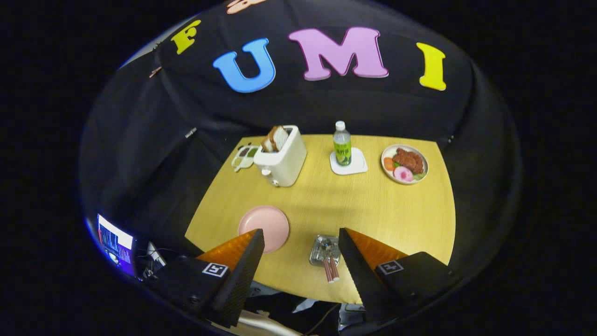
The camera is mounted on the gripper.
### What's the z-distance of the pink plate at pixel column 265, row 224 from the camera? I need it in mm. A rough figure will do.
517 mm

### the depth at the point at column 184, row 122? I need it in mm. A rough figure will do.
806 mm

### Tell me the distance from the camera to the toaster at pixel column 281, row 159. I need it in mm. A rough figure will do.
489 mm

### Depth estimate for the point at column 413, row 229, please. I need it in mm. A rough figure will do.
346 mm

### Which is further off, the point at column 197, row 164 or the point at column 418, row 191?
the point at column 197, row 164

### What depth does the camera see the point at column 371, row 157 at? I need it in mm. A rough figure will do.
582 mm

### What's the straight distance from the toaster at pixel column 281, row 159 over to the pink plate at pixel column 265, row 224? I need it in mm. A rough figure will do.
273 mm

